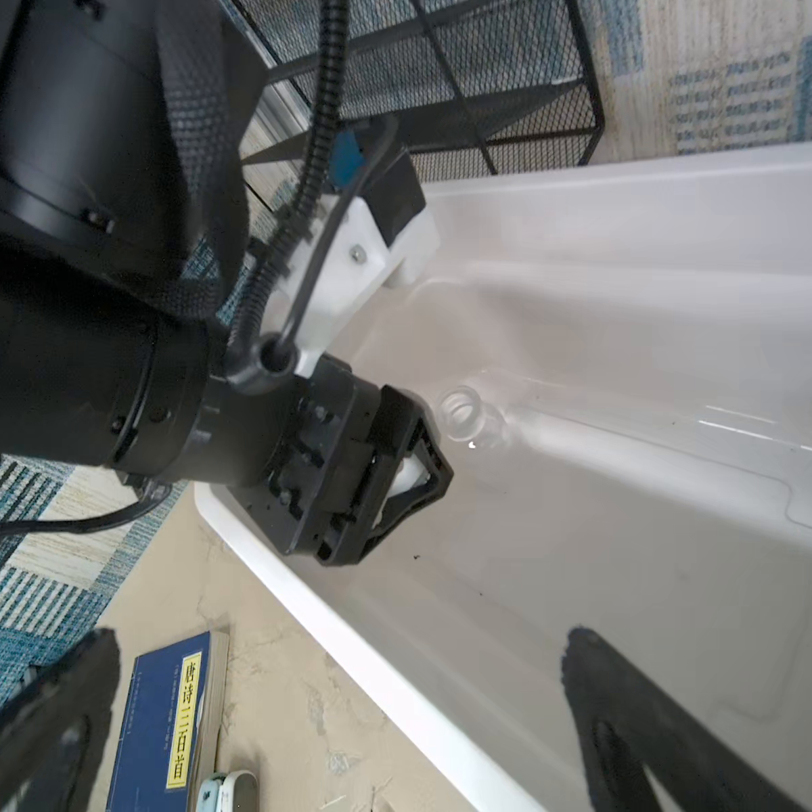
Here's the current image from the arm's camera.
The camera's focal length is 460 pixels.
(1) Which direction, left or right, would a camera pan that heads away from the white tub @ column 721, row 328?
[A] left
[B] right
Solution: A
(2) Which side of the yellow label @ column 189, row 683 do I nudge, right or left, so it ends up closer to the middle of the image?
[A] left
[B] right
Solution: A
